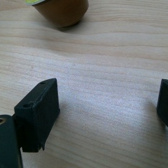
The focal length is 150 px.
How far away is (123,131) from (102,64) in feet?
0.18

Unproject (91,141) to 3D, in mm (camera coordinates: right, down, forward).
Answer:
(5, 36, 95)

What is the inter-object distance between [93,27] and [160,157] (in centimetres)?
11.7

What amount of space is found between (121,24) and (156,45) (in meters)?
0.04

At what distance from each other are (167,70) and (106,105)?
0.187ft

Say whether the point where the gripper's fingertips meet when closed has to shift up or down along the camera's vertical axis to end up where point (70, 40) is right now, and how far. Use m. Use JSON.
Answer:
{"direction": "up", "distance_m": 0.045}

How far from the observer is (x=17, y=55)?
0.433 ft

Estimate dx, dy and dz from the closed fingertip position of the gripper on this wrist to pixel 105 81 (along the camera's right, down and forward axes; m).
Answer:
(-0.001, -0.008, 0.003)

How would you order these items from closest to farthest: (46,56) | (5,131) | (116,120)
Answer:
1. (5,131)
2. (116,120)
3. (46,56)

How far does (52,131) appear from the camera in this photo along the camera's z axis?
9.9 centimetres

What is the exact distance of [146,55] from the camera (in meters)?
0.12

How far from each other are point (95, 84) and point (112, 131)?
0.04 m

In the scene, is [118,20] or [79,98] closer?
[79,98]

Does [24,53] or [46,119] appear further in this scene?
[24,53]

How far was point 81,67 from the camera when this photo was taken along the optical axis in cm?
12.2

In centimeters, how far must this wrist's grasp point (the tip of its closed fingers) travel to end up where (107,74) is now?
1.5

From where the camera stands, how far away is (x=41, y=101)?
67 millimetres

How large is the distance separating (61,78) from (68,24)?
0.170 ft

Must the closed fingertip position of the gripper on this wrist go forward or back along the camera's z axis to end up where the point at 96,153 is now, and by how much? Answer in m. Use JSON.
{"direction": "back", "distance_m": 0.020}

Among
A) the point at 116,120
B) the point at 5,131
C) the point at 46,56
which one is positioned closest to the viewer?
the point at 5,131

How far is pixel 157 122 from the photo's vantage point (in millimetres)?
97

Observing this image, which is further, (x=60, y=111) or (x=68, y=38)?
(x=68, y=38)

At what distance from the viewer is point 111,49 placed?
128 mm

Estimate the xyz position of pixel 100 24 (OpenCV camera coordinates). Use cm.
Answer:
(1.6, -5.7, 14.4)

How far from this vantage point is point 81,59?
125 mm

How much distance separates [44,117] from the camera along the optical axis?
2.74 inches

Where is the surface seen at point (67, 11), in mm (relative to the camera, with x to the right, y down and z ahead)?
(-13, -58, 123)
